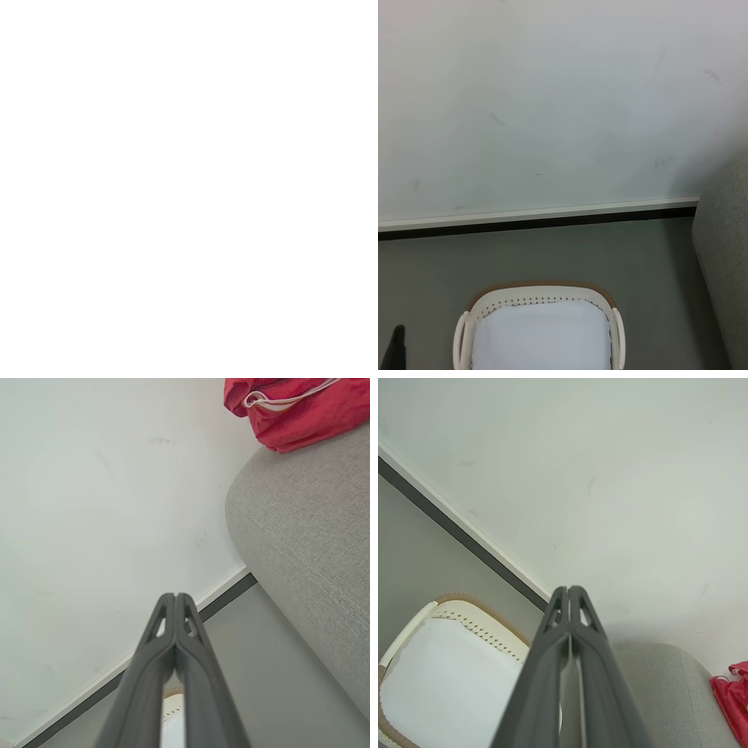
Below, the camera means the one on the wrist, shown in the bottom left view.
1. Is the distance from the camera to the surface at [145, 388] smaller than the distance from the camera to the clothing at [313, 401]? (Y/N)
N
2. Give me the depth of the surface at [301, 591].
267 mm
3. Which has more distance from the camera: the surface at [112, 639] or the surface at [312, 742]?
the surface at [112, 639]
4. Compute the depth of the surface at [5, 577] in camera coordinates.
599 mm
5. At what distance from the camera does the surface at [66, 613] appear?
674 mm
6. How far from the camera would you say the surface at [112, 603] is?
687 mm
